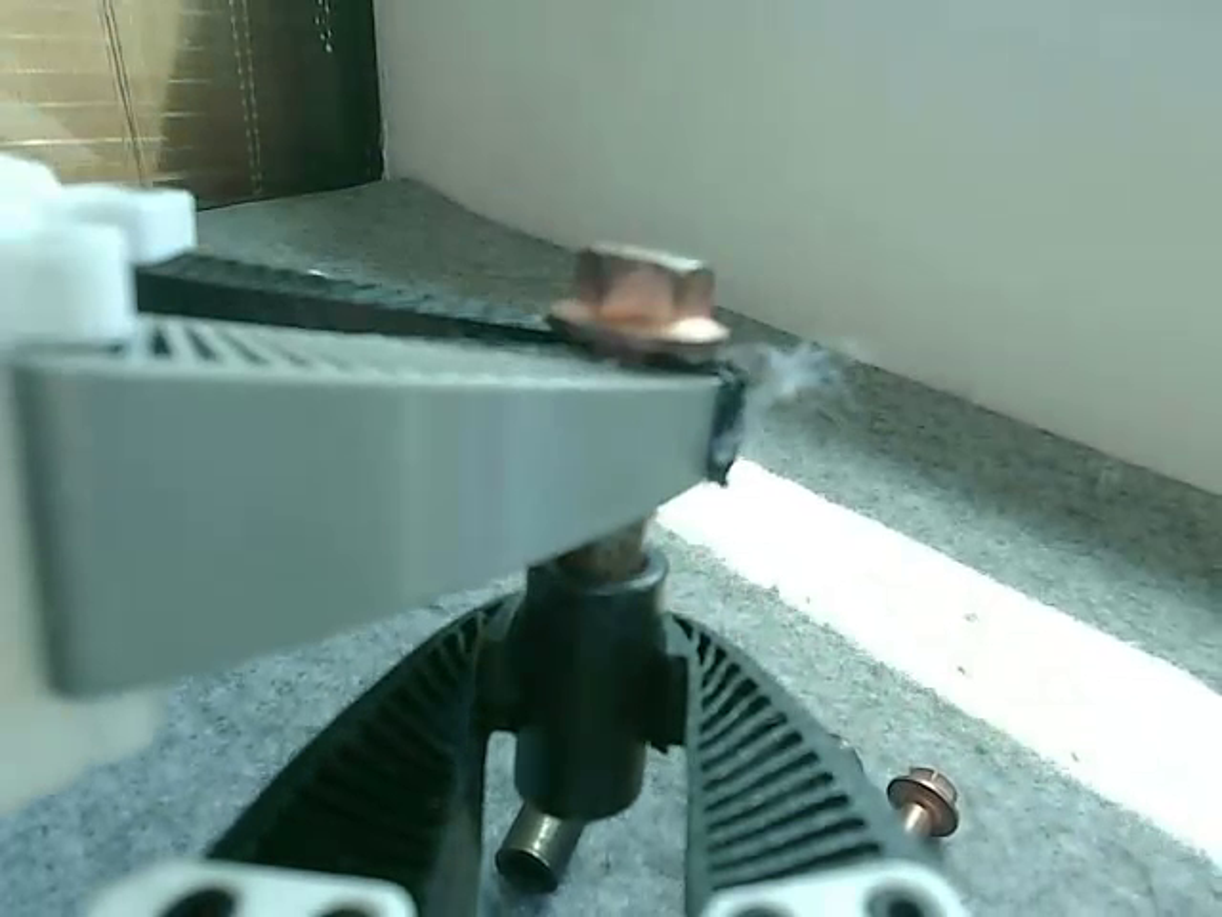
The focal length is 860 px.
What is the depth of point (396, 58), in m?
0.69
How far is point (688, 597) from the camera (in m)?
0.32
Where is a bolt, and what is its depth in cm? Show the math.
Position in the image: (638, 300)
Endpoints: (634, 352), (652, 251)
Apparent span = sqrt((652 - 634)^2 + (352 - 251)^2) = 103 px
Physical span: about 1.2 cm
Distance from the camera = focal length * physical span / apparent span = 860 * 1.2 / 103 = 10.0 cm
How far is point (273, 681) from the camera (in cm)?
27.4
